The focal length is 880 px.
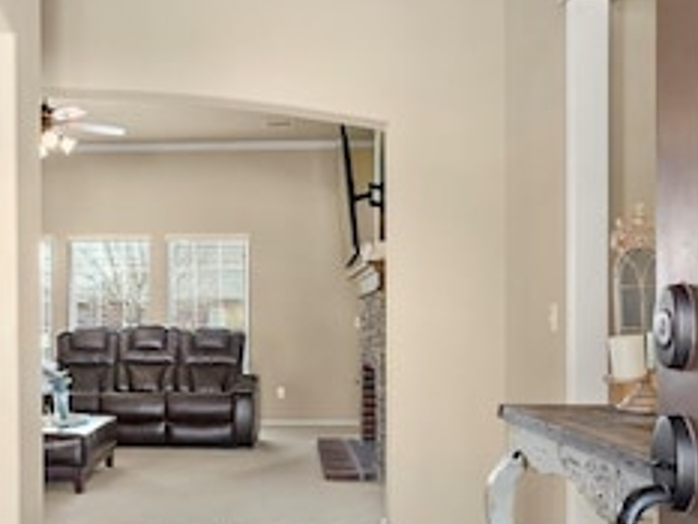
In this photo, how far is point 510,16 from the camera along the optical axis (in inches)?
179

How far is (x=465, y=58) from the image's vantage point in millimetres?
4635

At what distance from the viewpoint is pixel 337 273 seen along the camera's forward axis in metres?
9.59

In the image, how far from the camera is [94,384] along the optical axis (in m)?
8.28

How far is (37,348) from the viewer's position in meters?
3.29

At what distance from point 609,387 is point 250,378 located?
5.24m

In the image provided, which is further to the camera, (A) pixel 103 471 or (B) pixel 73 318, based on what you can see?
(B) pixel 73 318

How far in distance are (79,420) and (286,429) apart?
3231 mm

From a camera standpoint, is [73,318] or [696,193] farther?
[73,318]

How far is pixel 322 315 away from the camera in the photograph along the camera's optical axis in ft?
31.3

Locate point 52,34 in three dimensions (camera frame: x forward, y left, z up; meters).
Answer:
(4.39, 1.52, 1.16)

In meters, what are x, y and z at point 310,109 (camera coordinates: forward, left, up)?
(4.57, 0.22, 0.77)

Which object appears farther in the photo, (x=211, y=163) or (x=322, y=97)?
(x=211, y=163)

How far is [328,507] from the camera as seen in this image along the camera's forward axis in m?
5.35

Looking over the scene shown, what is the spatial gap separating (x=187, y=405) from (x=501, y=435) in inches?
160

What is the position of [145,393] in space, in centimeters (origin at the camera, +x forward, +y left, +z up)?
(798, 193, -124)

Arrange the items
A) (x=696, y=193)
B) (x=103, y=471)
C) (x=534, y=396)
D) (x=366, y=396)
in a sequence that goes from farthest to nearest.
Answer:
(x=366, y=396) > (x=103, y=471) > (x=534, y=396) > (x=696, y=193)

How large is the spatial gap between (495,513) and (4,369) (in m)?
1.79

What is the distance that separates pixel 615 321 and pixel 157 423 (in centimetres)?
520

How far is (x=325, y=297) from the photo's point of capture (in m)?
9.56

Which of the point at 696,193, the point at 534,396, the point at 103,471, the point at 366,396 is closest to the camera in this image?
the point at 696,193

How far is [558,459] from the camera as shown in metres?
2.14

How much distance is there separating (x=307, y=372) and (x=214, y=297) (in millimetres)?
1316
